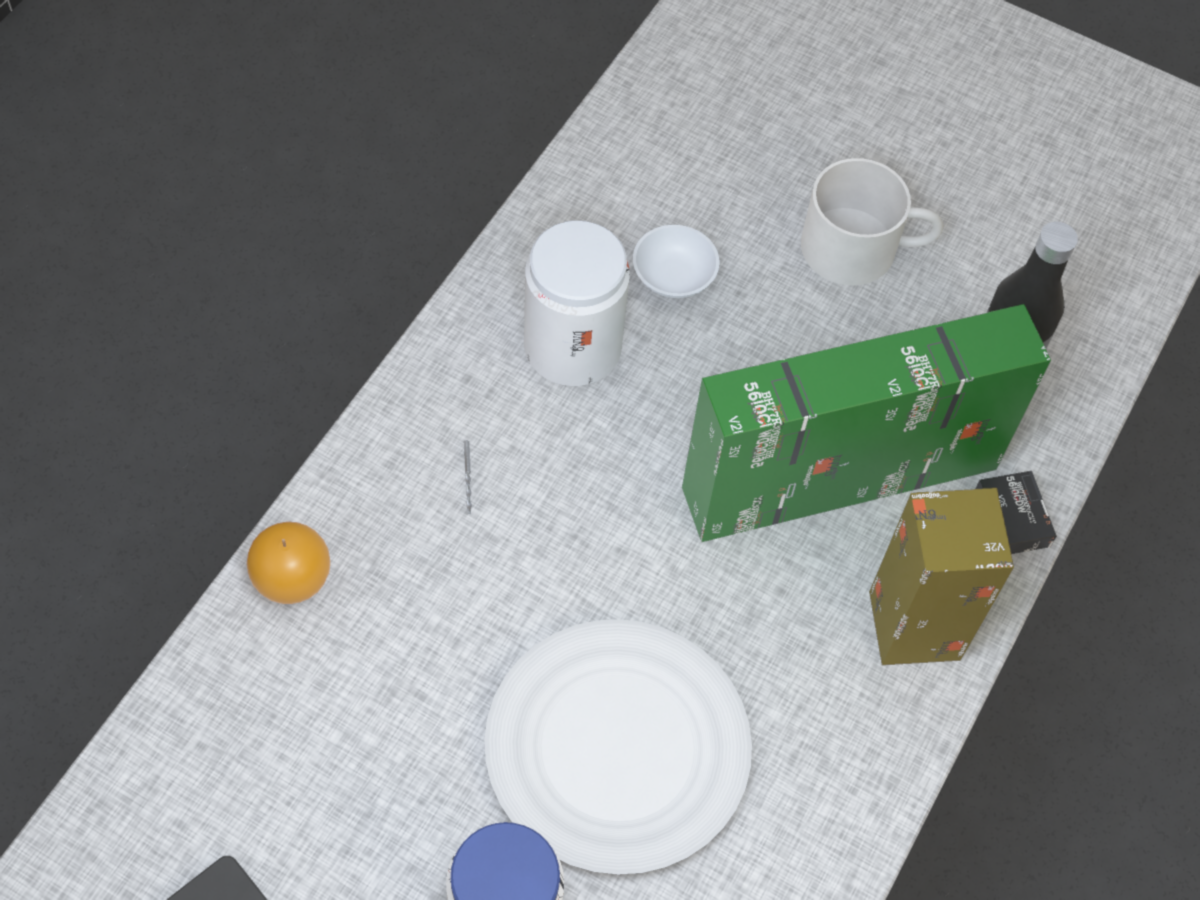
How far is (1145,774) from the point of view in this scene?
219.8 centimetres

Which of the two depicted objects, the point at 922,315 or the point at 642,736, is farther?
the point at 922,315

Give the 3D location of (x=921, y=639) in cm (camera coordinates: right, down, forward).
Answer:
(26.2, 15.5, 146.4)

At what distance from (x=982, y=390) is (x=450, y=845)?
56.1cm

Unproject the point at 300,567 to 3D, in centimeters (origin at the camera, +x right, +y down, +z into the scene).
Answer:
(-24.4, 9.6, 146.4)

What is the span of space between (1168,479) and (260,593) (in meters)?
1.394

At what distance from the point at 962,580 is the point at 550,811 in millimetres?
371

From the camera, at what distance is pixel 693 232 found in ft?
5.546

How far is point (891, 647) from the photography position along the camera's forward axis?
147.4cm

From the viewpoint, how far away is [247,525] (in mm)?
2306

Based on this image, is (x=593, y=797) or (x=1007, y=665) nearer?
(x=593, y=797)

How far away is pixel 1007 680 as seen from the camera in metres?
2.251

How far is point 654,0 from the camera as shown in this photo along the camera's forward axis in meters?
2.784

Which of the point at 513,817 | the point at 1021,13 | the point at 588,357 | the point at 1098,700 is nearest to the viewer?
the point at 513,817

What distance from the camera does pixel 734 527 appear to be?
1.549m

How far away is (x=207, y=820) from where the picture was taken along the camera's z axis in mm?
1416

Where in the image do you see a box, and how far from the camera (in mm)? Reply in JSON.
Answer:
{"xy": [940, 575], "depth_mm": 1357}

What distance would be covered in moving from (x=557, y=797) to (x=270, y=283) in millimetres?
1248
